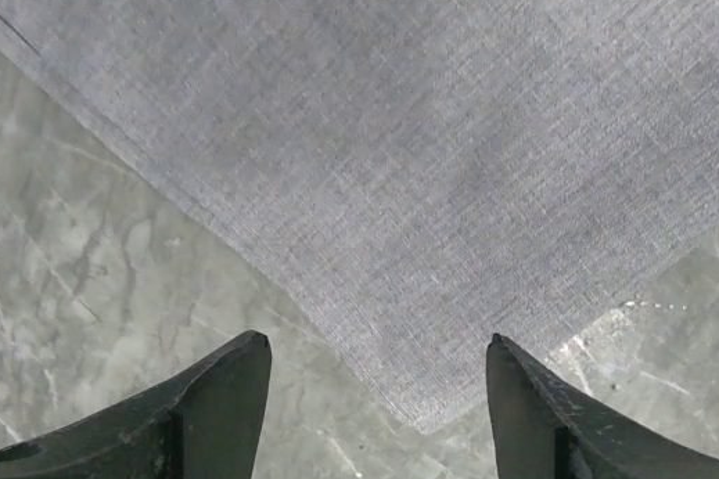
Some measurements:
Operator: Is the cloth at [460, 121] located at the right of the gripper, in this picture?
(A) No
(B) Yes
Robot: (B) Yes
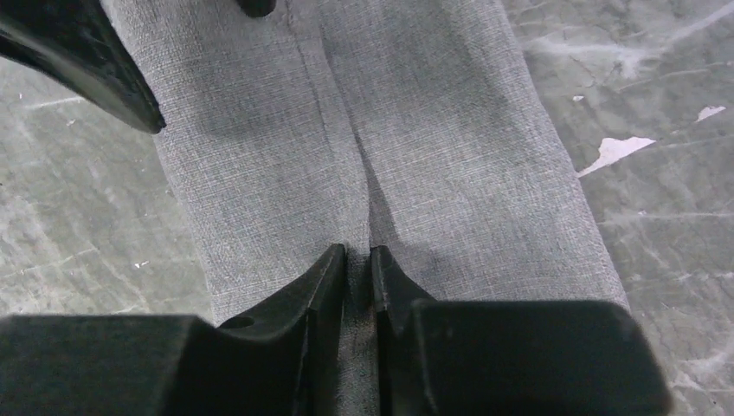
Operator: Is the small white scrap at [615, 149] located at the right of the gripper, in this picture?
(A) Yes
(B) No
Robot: (A) Yes
